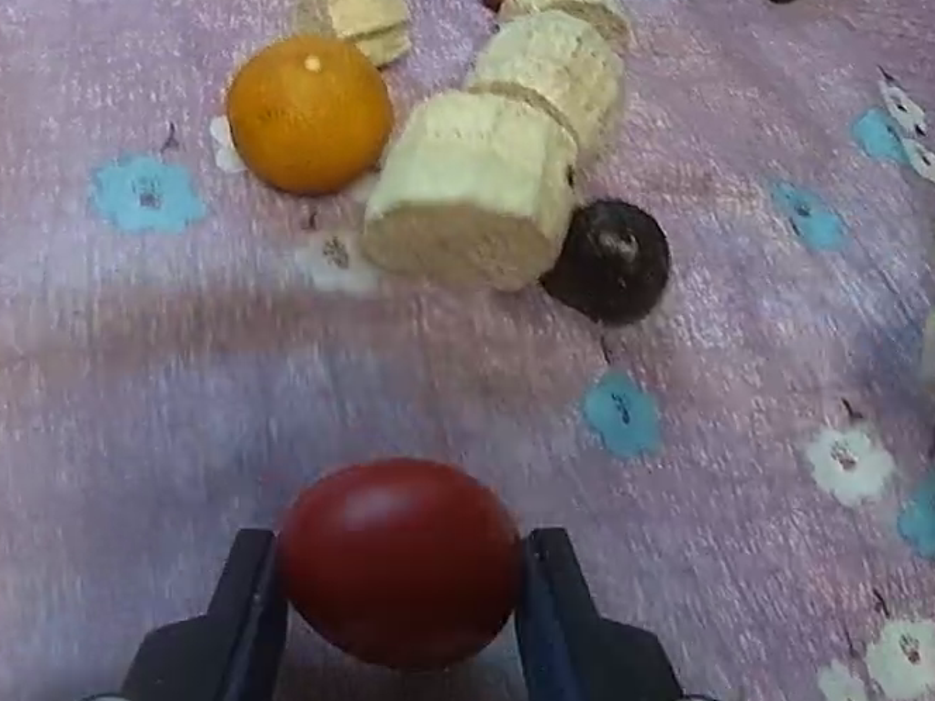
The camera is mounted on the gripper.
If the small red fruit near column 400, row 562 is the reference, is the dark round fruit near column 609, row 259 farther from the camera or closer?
farther

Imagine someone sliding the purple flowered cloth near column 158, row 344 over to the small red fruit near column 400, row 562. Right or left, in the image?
right

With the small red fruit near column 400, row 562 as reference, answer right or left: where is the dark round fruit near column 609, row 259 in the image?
right

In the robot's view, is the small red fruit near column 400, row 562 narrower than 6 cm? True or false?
true

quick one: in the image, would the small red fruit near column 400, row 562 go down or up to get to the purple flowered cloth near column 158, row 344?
up

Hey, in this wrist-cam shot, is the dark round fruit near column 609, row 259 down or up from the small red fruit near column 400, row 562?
up

